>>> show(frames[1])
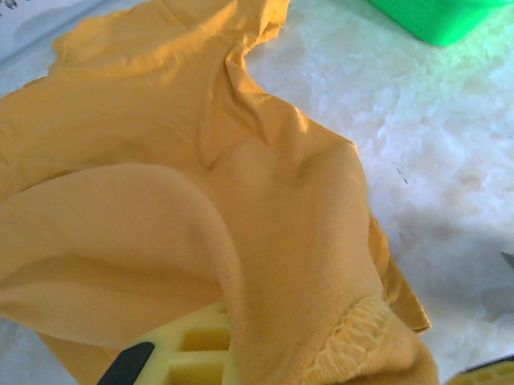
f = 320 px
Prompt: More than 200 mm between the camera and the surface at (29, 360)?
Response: yep

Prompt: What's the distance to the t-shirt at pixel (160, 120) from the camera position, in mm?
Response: 396 mm

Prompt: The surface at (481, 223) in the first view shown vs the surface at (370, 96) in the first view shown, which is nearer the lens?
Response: the surface at (481, 223) in the first view shown

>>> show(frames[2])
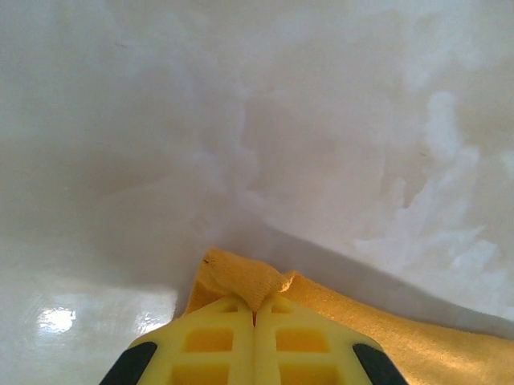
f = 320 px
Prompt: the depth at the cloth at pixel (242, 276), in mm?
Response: 92 mm

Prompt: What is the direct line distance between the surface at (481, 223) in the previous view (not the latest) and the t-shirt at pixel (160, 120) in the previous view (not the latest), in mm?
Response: 381 mm

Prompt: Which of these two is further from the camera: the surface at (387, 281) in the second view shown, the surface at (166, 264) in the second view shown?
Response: the surface at (387, 281) in the second view shown

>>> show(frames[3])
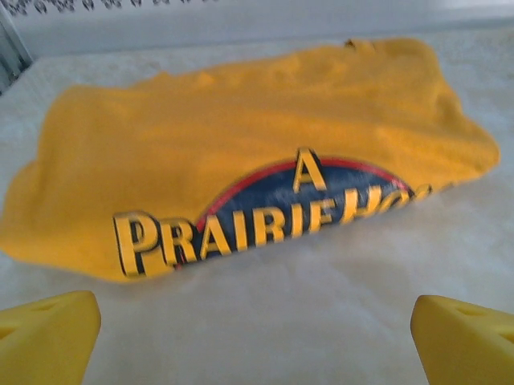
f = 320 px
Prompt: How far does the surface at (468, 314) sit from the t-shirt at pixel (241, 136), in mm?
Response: 132 mm

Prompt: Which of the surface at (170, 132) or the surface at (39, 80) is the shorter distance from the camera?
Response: the surface at (170, 132)

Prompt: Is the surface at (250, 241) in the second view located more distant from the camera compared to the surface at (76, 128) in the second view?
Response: yep

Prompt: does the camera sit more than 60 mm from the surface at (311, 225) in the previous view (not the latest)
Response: yep

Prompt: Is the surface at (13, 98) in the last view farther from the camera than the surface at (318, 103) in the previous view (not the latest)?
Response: yep

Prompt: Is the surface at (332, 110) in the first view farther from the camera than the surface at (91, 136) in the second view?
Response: yep

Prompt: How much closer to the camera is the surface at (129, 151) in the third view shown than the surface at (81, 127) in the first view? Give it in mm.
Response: 226 mm

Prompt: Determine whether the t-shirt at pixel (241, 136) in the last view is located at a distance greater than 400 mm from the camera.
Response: nope

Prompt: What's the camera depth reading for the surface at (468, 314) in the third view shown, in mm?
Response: 77 mm

